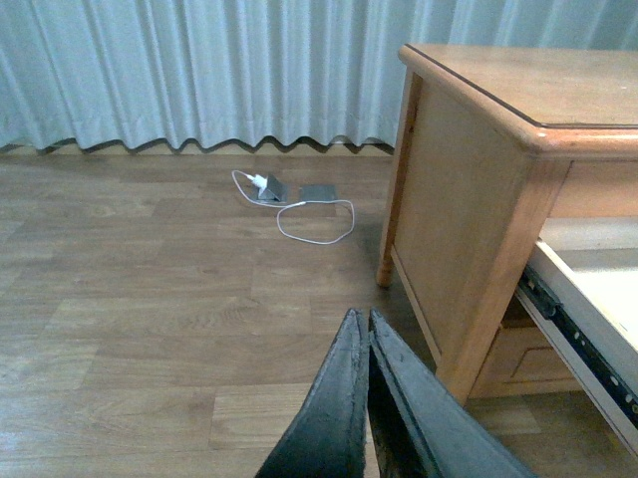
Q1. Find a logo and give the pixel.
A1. Not in view.

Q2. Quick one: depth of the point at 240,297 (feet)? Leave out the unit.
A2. 3.1

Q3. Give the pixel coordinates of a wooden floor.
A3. 131,300

